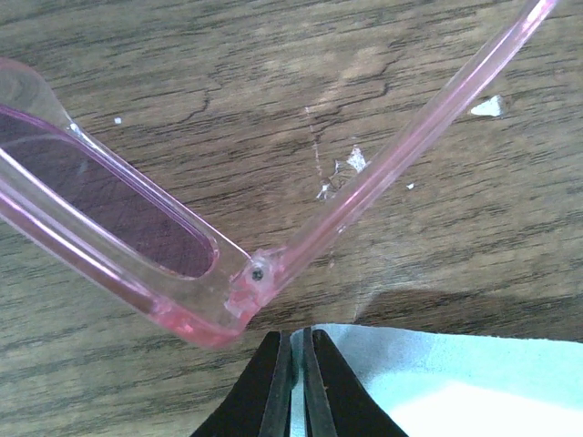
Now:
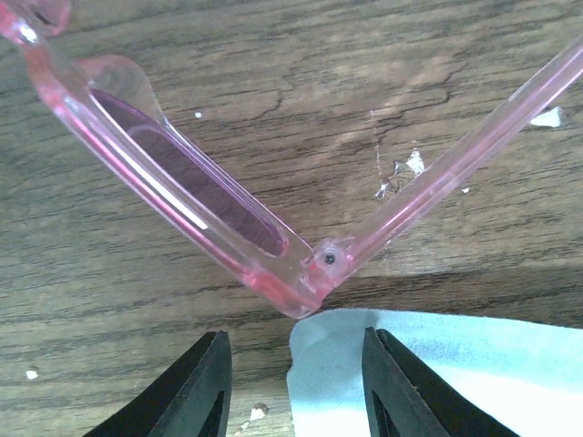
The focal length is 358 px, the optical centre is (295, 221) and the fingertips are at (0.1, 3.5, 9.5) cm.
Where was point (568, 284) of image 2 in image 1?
[519, 275]
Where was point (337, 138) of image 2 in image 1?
[272, 139]
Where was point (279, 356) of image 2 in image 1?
[228, 374]
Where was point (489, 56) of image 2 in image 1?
[425, 45]
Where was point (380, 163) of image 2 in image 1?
[319, 162]
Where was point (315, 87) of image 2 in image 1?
[244, 85]
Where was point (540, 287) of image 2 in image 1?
[491, 280]
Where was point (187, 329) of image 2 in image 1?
[125, 353]
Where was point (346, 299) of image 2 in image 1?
[294, 308]
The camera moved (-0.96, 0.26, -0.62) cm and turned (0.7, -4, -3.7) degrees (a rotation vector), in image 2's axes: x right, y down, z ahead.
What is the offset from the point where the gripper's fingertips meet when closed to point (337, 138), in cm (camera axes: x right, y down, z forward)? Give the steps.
Match in image 1: (272, 139)
Lens distortion: small
Corrected for the turn = (272, 139) rotated by (-0.7, 4, 3.7) degrees = (302, 143)
Shift in x = 302 - 337 = -35 px
Pixels from centre = 302 - 295 = 7 px
Depth = (focal length * move right - pixels from centre * move ahead) / shift = (358 * (-0.96) - 7 * (-0.62)) / (-35) = (-343.68 - (-4.34)) / (-35) = -339.34 / (-35) = 9.7 cm
Right of the camera = (x - centre x) * depth / focal length = (337 - 295) * 9.7 / 358 = 1.1 cm
Down from the camera = (y - centre y) * depth / focal length = (138 - 221) * 9.7 / 358 = -2.2 cm
Offset = (right, down, depth) - fingertips = (1.1, -2.2, 9.7) - (0.1, 3.5, 9.5) = (1.0, -5.7, 0.2) cm
Would closing now pinch that exact spot? no
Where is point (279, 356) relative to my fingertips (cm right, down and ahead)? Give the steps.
Match in image 1: (228, 374)
Lens distortion: small
Corrected for the turn = (228, 374) rotated by (-0.7, 4, 3.7) degrees = (244, 374)
Shift in x = 244 - 279 = -35 px
Pixels from centre = 244 - 295 = -51 px
Depth = (focal length * move right - pixels from centre * move ahead) / shift = (358 * (-0.96) - (-51) * (-0.62)) / (-35) = (-343.68 - 31.62) / (-35) = -375.3 / (-35) = 10.7 cm
Right of the camera = (x - centre x) * depth / focal length = (279 - 295) * 10.7 / 358 = -0.5 cm
Down from the camera = (y - centre y) * depth / focal length = (356 - 221) * 10.7 / 358 = 4.0 cm
Offset = (right, down, depth) - fingertips = (-0.5, 4.0, 10.7) - (0.1, 3.5, 9.5) = (-0.6, 0.5, 1.2) cm
Would closing now pinch that exact spot? maybe
